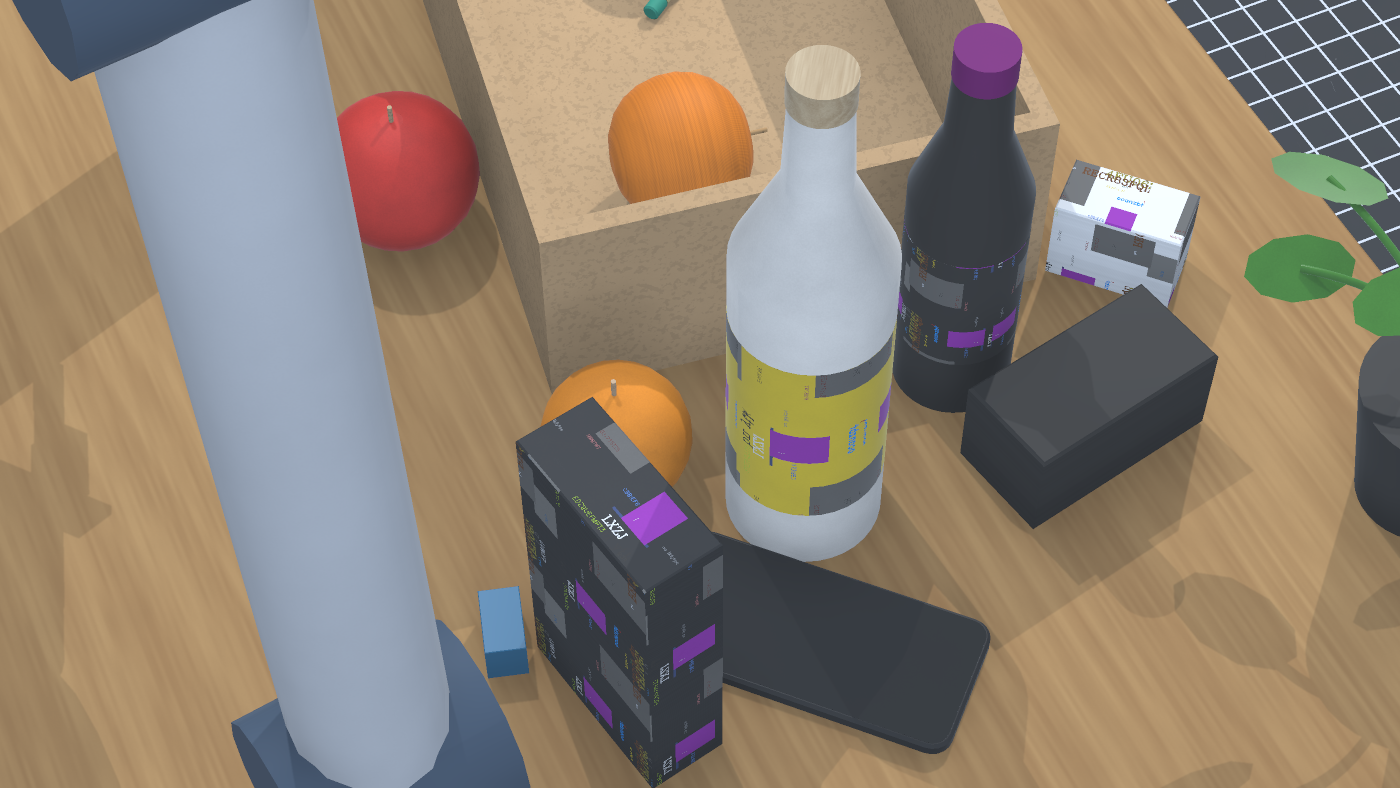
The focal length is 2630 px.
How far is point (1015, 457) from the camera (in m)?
1.254
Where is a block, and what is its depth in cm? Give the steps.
Location: (503, 632)
Edges: (498, 589), (508, 675)
Size in the image = sqrt((508 - 498)^2 + (675 - 589)^2) = 87 px
Physical size ≈ 4.0 cm
Depth = focal length * physical size / size in the image = 2630 * 4.0 / 87 = 120.9 cm
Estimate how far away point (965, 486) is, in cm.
129.3
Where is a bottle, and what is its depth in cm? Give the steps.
Location: (965, 230)
Edges: (905, 211), (1031, 223)
Size in the image = sqrt((1031 - 905)^2 + (223 - 211)^2) = 127 px
Physical size ≈ 5.9 cm
Depth = focal length * physical size / size in the image = 2630 * 5.9 / 127 = 122.2 cm
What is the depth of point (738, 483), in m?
1.245
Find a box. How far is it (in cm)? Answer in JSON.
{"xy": [624, 590], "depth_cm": 108.0}
